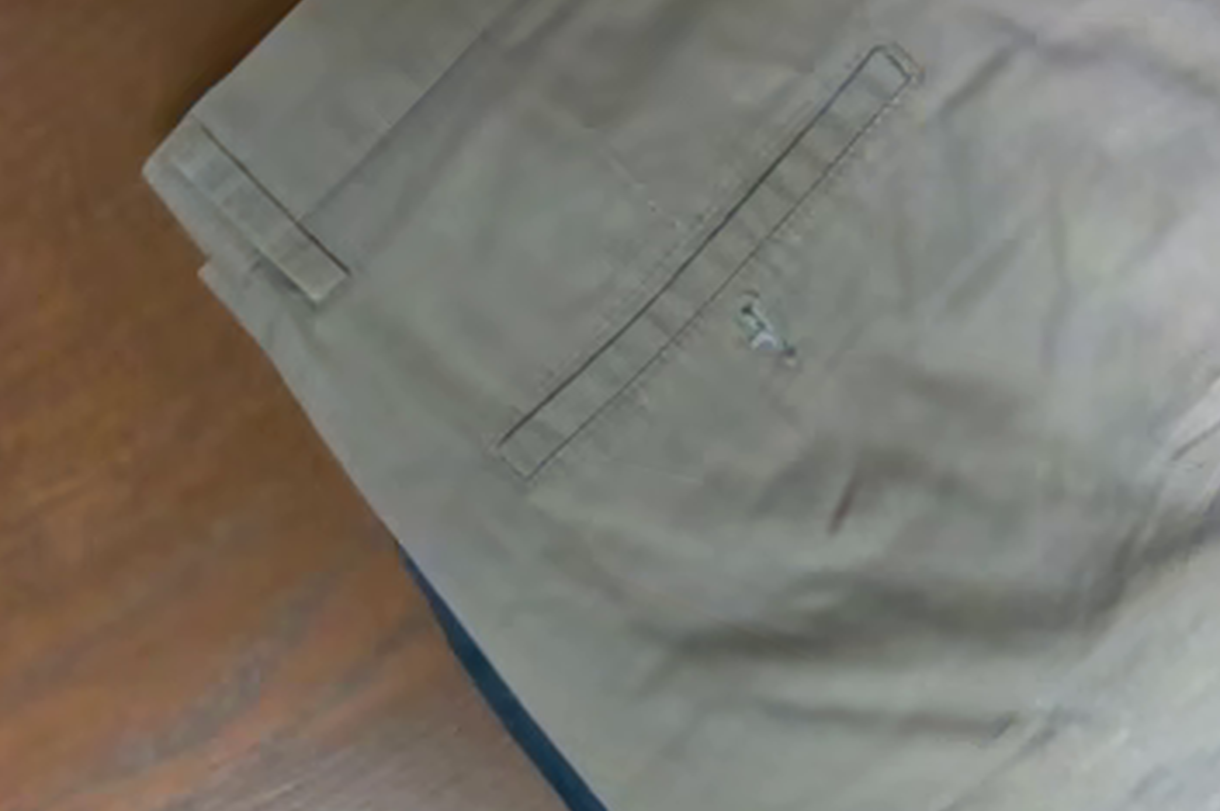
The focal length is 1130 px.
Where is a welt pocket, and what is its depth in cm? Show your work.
Location: (781, 195)
Endpoints: (514, 469), (906, 58)
Size in the image = √((906 − 514)² + (469 − 58)²) = 568 px
Real size ≈ 13.7 cm
Depth = focal length × real size / size in the image = 1130 × 13.7 / 568 = 27.3 cm
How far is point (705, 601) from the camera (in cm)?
27.9
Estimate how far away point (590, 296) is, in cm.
27.1
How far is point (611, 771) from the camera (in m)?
0.28
